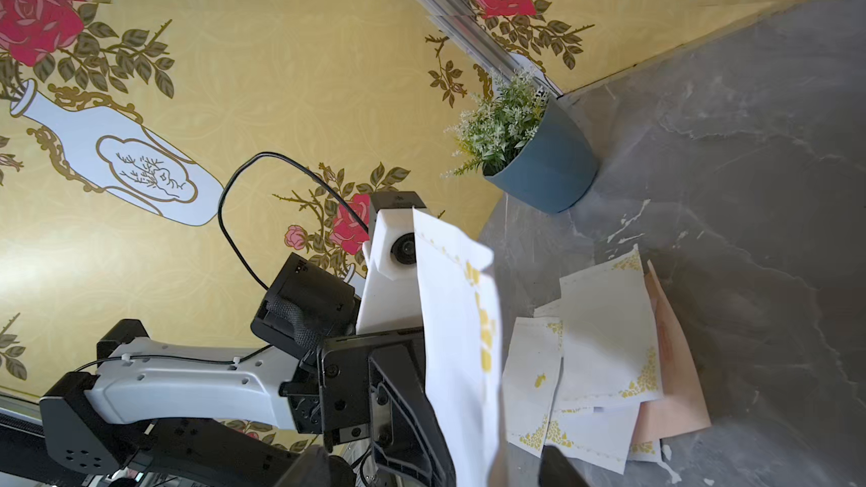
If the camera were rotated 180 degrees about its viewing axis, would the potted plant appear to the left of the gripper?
yes
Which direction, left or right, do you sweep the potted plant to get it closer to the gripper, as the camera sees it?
left
